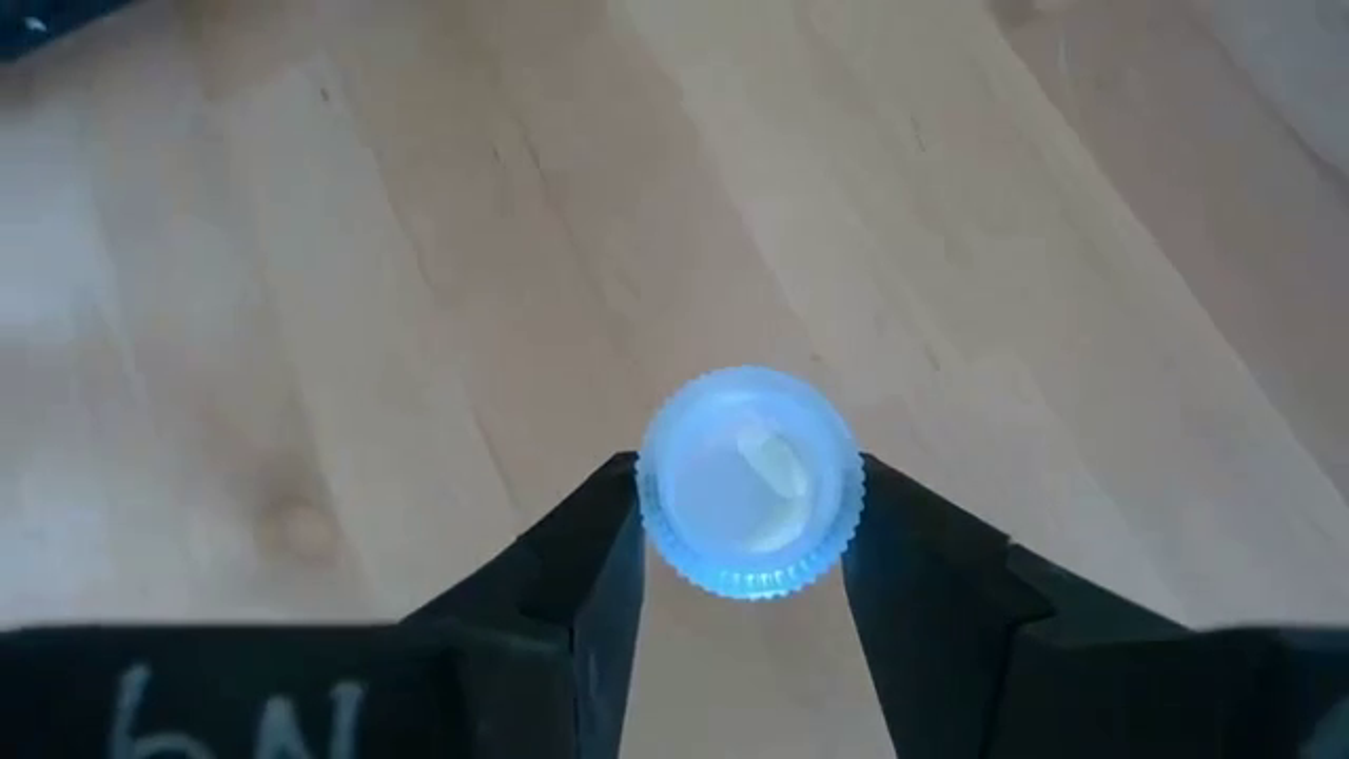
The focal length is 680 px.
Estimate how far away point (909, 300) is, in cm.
18.5
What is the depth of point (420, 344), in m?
0.202
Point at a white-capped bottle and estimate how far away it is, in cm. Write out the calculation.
Pixel: (753, 483)
Endpoints: (750, 367), (750, 599)
Size in the image = 599 − 367 = 232 px
Actual size ≈ 3.1 cm
Depth = focal length × actual size / size in the image = 680 × 3.1 / 232 = 9.1 cm
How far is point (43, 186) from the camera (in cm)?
23.5
